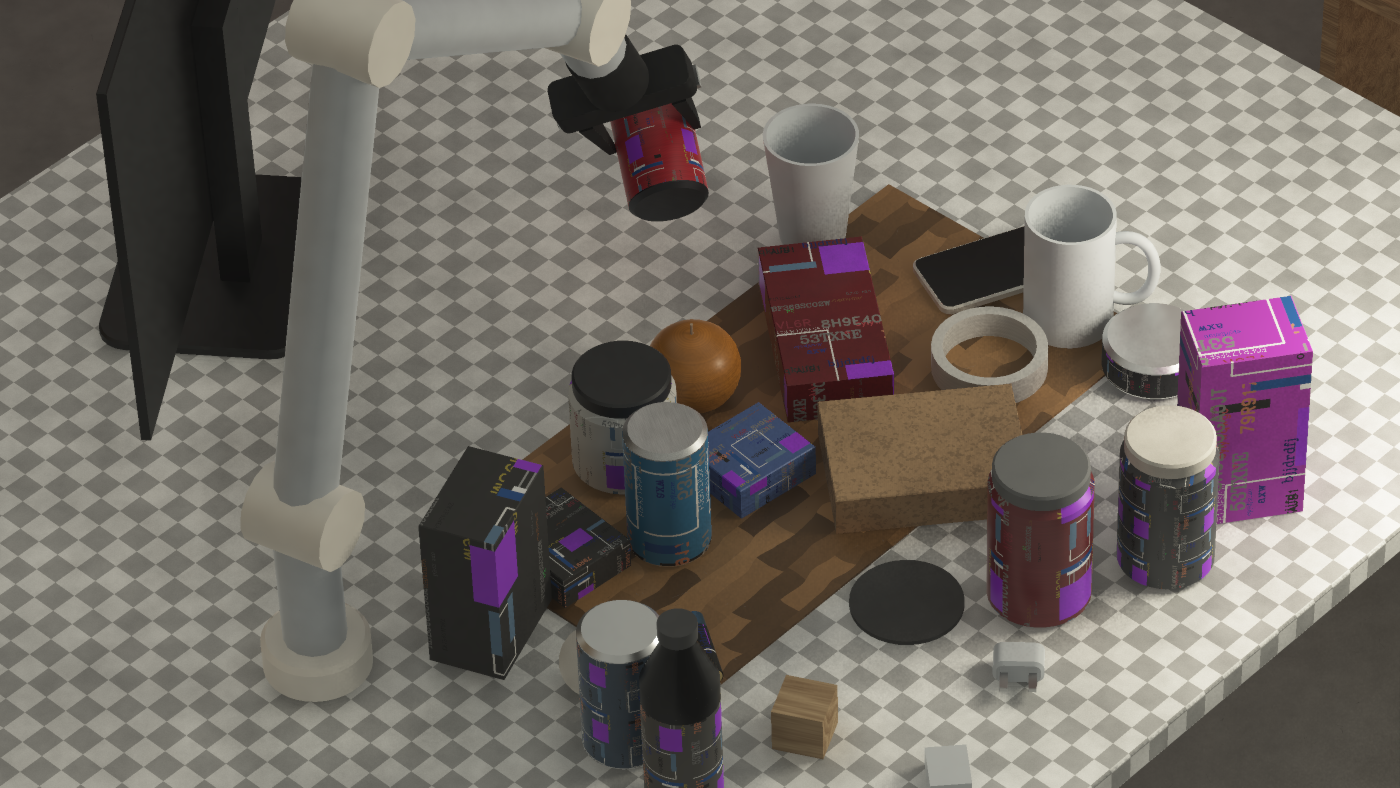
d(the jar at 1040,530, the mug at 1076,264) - 0.32 m
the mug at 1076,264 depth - 4.51 m
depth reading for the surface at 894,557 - 4.40 m
